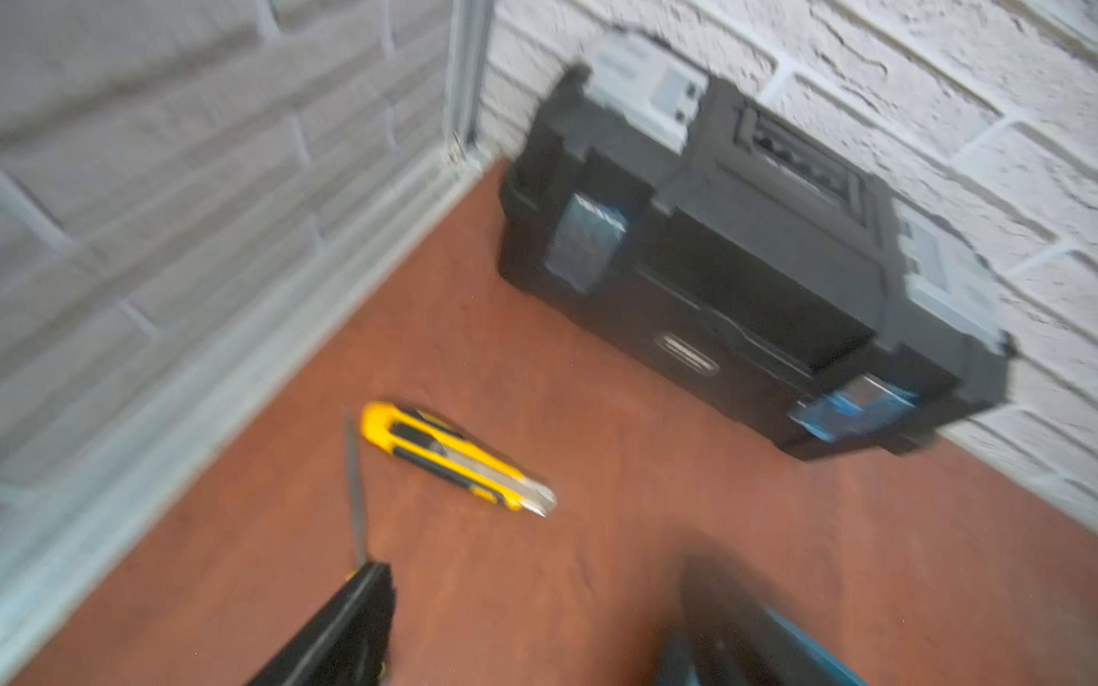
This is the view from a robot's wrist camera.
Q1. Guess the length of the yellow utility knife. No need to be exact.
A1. 166 mm.

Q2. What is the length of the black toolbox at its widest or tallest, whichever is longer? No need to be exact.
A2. 387 mm.

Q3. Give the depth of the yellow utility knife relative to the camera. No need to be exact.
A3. 295 mm.

